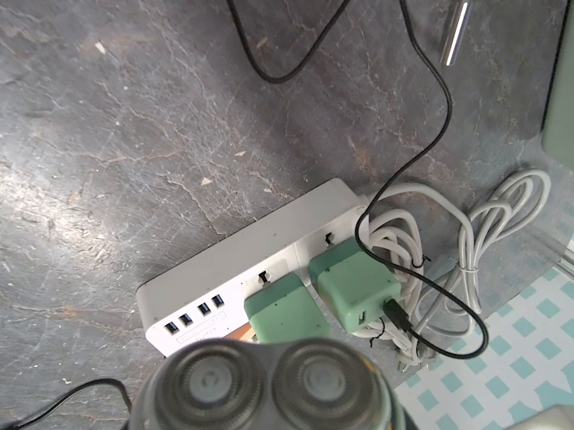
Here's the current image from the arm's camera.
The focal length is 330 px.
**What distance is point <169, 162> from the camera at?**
It's about 168 millimeters away.

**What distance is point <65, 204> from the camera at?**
It's about 153 millimeters away.

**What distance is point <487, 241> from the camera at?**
It's about 393 millimeters away.

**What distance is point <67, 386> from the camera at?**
It's about 219 millimeters away.

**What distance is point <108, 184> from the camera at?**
It's about 158 millimeters away.

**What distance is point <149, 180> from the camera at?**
It's about 167 millimeters away.

